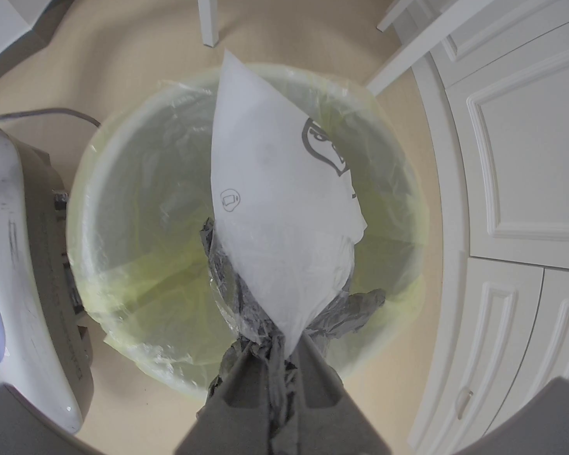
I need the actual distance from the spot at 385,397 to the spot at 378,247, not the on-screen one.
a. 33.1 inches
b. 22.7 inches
b. 22.7 inches
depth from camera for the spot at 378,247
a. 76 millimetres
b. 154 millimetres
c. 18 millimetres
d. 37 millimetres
b. 154 millimetres
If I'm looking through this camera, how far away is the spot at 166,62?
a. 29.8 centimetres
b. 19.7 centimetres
a. 29.8 centimetres
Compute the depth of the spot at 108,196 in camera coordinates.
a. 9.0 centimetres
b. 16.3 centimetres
a. 9.0 centimetres
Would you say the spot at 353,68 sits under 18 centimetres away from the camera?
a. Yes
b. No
b. No
